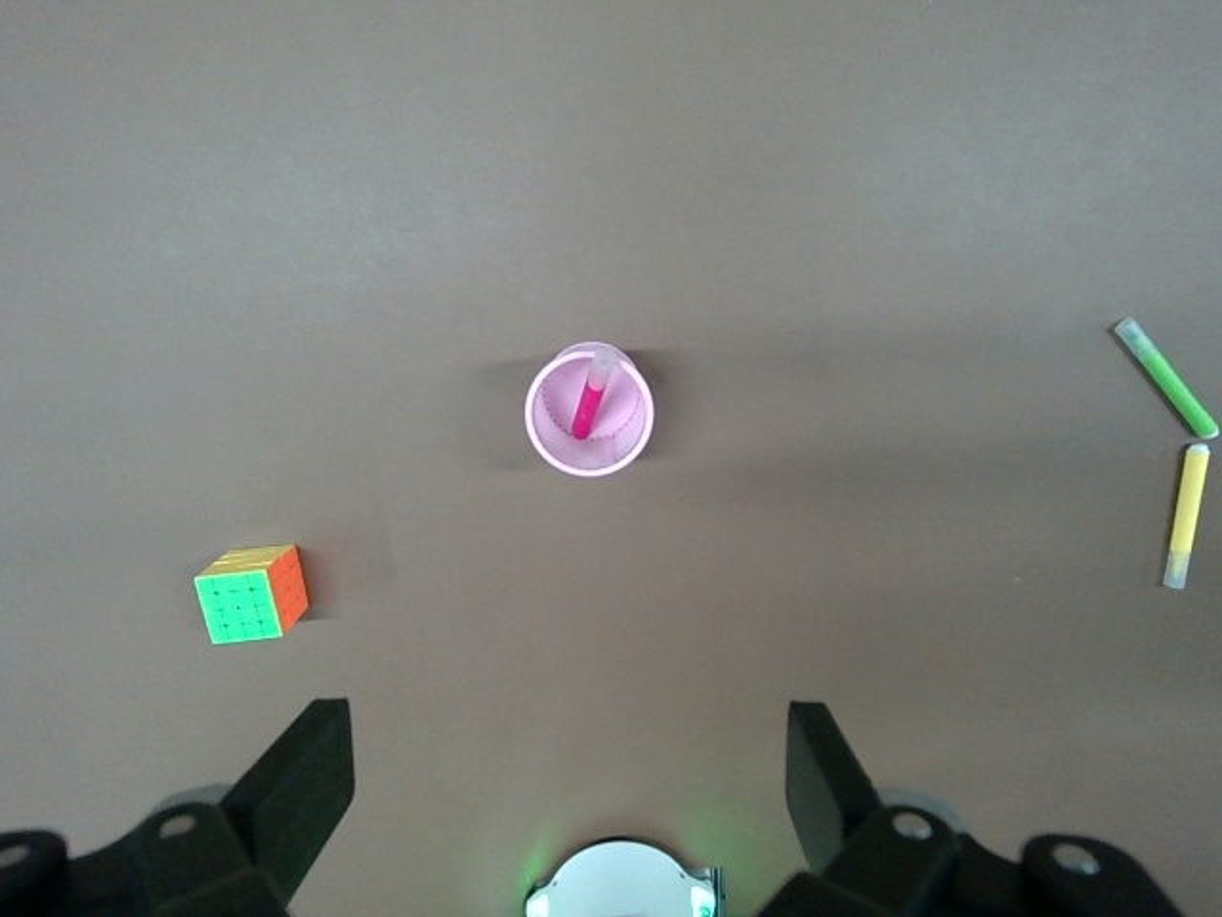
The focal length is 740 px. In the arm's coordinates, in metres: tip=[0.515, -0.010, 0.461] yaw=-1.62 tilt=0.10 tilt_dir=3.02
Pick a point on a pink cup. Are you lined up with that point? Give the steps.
Pink cup: pixel (587, 459)
Spot straight below the gripper: (607, 443)
Offset right in the image ≈ -0.015 m
Offset up in the image ≈ -0.008 m
Image right, in the arm's axes = (cos(yaw), sin(yaw)) = (cos(-1.62), sin(-1.62)) = (-0.049, -0.999)
Image up, in the arm's axes = (-sin(yaw), cos(yaw)) = (0.999, -0.049)
Move = offset right × image right + offset up × image up = -0.015 × (-0.049, -0.999) + (-0.008) × (0.999, -0.049) = (-0.007, 0.015) m
New position = tip + move = (0.515, -0.010) + (-0.007, 0.015) = (0.508, 0.005) m
Distance to move = √((-0.007)² + 0.015²) = 0.017 m
Lined up (within 0.02 m)? 0.017 < 0.02, so yes
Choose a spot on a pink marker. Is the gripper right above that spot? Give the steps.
Pink marker: pixel (604, 362)
Spot straight below the gripper: (607, 443)
Offset right in the image ≈ 0.001 m
Offset up in the image ≈ 0.068 m
Image right, in the arm's axes = (cos(yaw), sin(yaw)) = (cos(-1.62), sin(-1.62)) = (-0.049, -0.999)
Image up, in the arm's axes = (-sin(yaw), cos(yaw)) = (0.999, -0.049)
Move = offset right × image right + offset up × image up = 0.001 × (-0.049, -0.999) + 0.068 × (0.999, -0.049) = (0.068, -0.004) m
New position = tip + move = (0.515, -0.010) + (0.068, -0.004) = (0.583, -0.014) m
Distance to move = √(0.068² + (-0.004)²) = 0.068 m
Lined up (within 0.02 m)? 0.068 ≥ 0.02, so no
